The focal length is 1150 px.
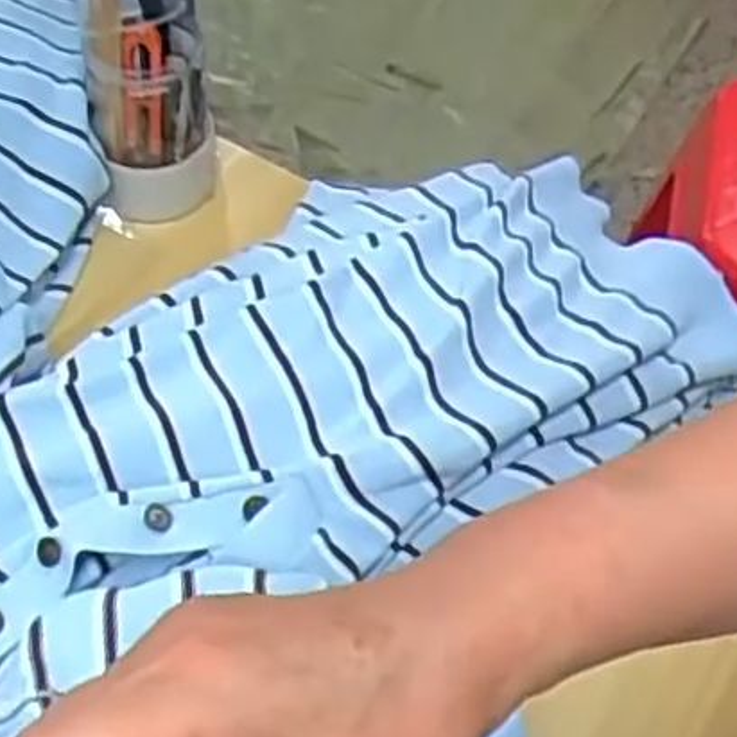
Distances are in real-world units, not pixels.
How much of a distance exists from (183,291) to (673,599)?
390mm

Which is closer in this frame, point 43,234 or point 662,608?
point 662,608

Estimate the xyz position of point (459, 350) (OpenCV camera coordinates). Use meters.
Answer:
(0.047, -0.009, 0.596)

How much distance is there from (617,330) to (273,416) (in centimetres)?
19.8

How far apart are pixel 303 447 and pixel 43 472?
0.12 metres

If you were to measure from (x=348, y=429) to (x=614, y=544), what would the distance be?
0.29 metres

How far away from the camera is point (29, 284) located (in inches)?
25.32

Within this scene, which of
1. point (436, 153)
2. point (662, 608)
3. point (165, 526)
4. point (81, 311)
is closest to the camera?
point (662, 608)

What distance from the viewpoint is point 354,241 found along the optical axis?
640 mm

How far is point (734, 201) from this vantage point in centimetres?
113.0

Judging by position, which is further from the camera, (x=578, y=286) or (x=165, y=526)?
(x=578, y=286)

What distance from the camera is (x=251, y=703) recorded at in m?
0.24

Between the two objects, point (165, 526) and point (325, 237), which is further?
point (325, 237)

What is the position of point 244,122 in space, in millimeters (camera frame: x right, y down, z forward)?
(-202, -400, 1872)

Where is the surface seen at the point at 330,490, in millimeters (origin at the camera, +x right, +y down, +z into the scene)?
(-18, 58, 548)

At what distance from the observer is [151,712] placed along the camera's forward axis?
0.777 feet

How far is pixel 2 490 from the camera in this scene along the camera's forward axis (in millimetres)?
529

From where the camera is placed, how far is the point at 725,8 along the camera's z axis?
2.16 metres

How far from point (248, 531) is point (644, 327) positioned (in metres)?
0.25

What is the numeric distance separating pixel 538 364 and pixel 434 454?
0.08 meters

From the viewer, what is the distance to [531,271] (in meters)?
0.64

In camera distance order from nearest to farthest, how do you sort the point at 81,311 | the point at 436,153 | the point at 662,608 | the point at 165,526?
the point at 662,608 → the point at 165,526 → the point at 81,311 → the point at 436,153

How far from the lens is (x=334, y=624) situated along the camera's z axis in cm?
25.3
